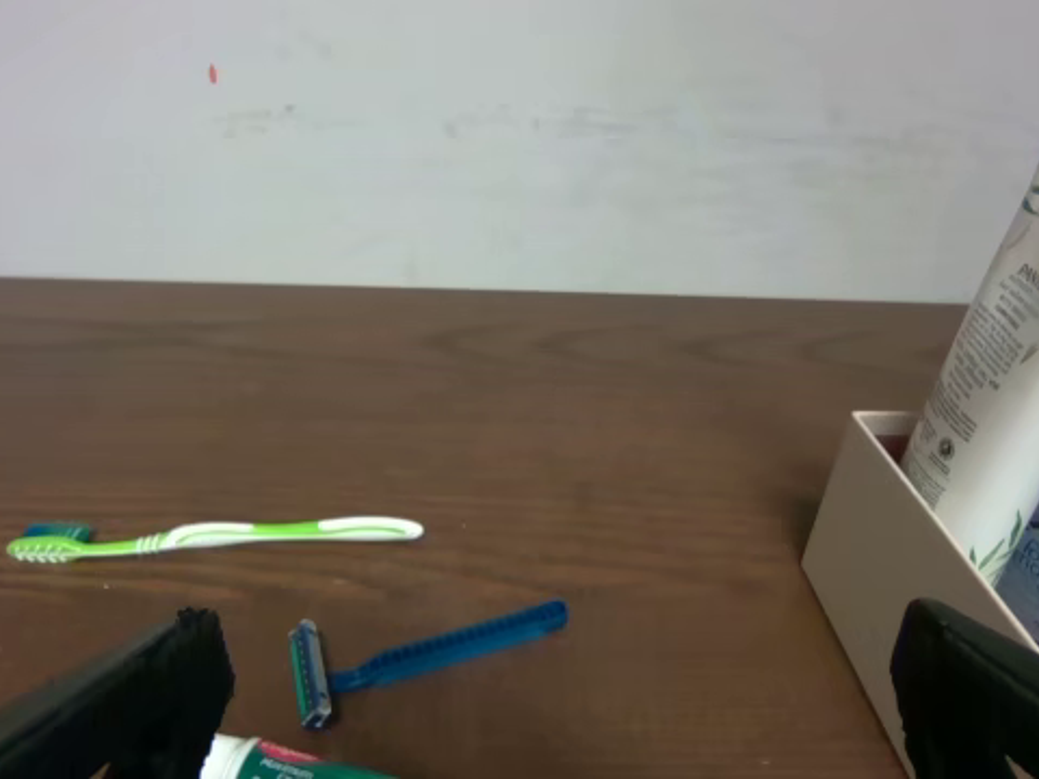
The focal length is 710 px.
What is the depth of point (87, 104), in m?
0.52
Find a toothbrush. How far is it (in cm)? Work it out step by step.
Pixel: (55, 542)
Endpoints: (9, 544), (420, 534)
Apparent size = √((420 - 9)² + (544 - 534)²) = 411 px
True size ≈ 19.2 cm
Depth = focal length × true size / apparent size = 710 × 19.2 / 411 = 33.2 cm
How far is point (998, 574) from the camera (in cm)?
25.6
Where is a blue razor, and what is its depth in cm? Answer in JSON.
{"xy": [425, 656], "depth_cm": 29.0}
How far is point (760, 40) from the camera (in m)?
0.53
